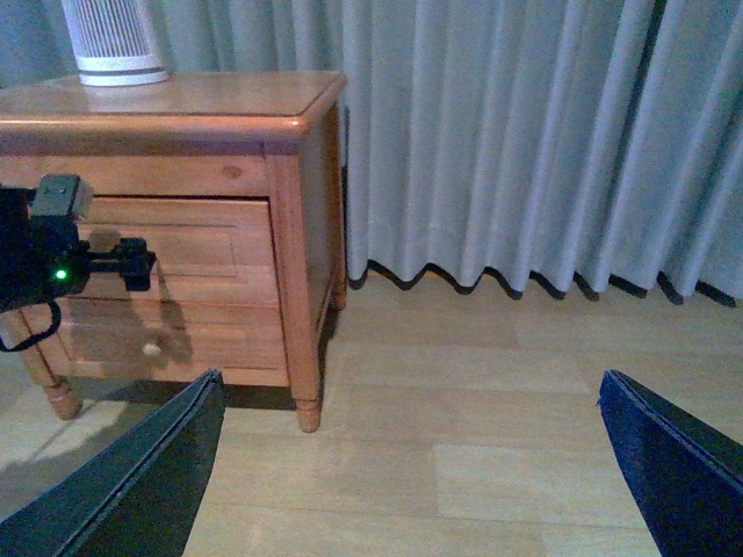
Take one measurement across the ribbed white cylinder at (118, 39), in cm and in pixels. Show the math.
Real size ~ 11.4 cm
Endpoints: (73, 50), (155, 31)
Apparent size = sqrt((155 - 73)**2 + (50 - 31)**2) = 84 px
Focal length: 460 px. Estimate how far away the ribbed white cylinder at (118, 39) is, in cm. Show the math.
Depth = focal length * real size / apparent size = 460 * 11.4 / 84 = 62.4 cm
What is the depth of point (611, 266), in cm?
106.7
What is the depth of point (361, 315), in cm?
106.0
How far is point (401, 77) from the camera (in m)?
0.895
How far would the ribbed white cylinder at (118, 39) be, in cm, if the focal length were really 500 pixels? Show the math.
Depth = focal length * real size / apparent size = 500 * 11.4 / 84 = 67.9 cm
